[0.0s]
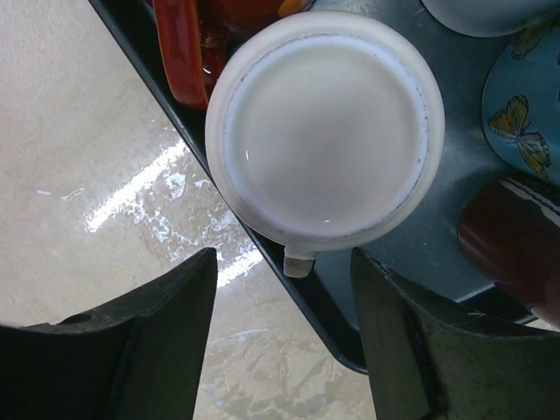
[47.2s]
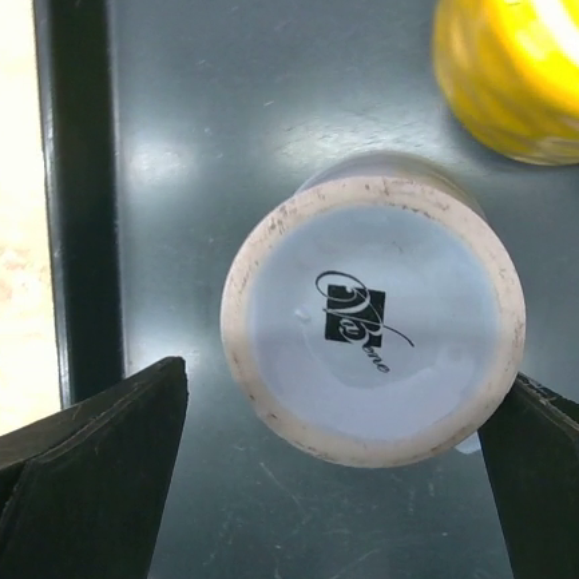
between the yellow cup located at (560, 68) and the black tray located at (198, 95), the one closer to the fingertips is the yellow cup.
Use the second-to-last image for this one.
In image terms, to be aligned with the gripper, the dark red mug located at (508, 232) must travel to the left.
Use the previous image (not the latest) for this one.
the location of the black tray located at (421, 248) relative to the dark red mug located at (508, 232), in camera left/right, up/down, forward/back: 2.7 cm to the left, 1.3 cm down and 4.5 cm forward
